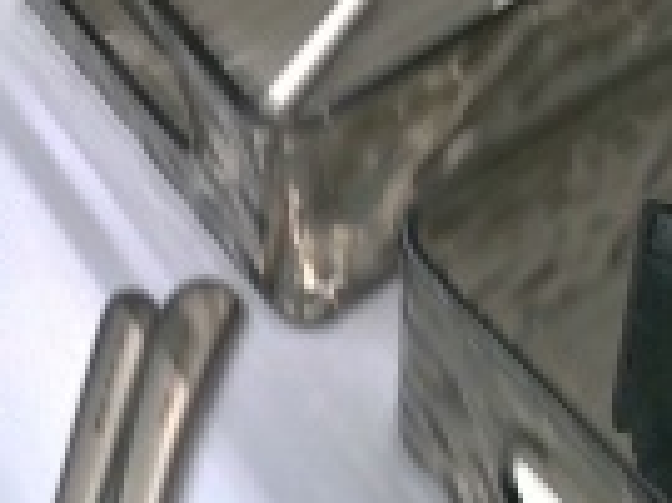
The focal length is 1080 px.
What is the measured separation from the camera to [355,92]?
0.633 ft

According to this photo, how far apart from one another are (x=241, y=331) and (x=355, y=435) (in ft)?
0.119

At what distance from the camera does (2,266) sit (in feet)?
0.866

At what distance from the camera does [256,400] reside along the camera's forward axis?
0.243 metres

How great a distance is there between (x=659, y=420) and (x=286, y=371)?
15.2cm

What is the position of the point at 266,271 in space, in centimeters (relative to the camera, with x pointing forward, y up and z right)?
(24.3, -0.4, -1.6)

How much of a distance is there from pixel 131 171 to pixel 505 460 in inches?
5.26

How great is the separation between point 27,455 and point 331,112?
10.8cm

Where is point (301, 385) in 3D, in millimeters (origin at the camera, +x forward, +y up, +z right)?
(245, -30, -9)

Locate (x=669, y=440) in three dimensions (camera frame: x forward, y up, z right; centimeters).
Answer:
(9.9, -1.6, 2.8)

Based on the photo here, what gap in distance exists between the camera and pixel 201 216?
266 millimetres

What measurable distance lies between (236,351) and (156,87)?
0.209 ft

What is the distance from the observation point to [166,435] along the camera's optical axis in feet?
0.774

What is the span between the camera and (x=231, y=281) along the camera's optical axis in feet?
0.853

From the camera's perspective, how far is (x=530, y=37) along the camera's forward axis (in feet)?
0.696

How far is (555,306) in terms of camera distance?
25.3 centimetres

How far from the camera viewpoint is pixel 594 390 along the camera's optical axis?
24.2cm
